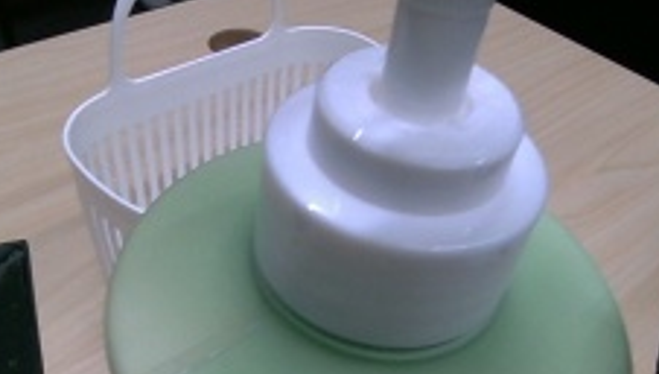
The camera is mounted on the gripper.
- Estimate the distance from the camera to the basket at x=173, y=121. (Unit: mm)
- 297 millimeters
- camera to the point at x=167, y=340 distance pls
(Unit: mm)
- 88 millimeters
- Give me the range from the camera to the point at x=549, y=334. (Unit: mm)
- 94 millimeters
